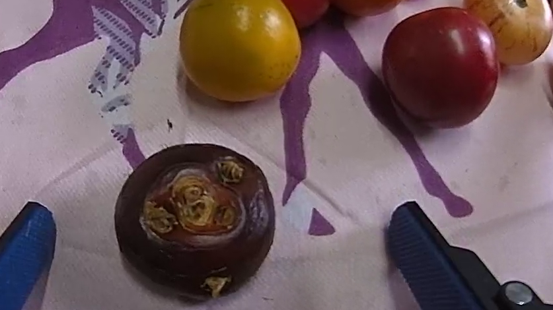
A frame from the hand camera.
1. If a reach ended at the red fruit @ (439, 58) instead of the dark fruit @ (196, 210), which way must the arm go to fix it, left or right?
Left
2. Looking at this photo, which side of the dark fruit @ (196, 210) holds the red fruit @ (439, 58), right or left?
Right
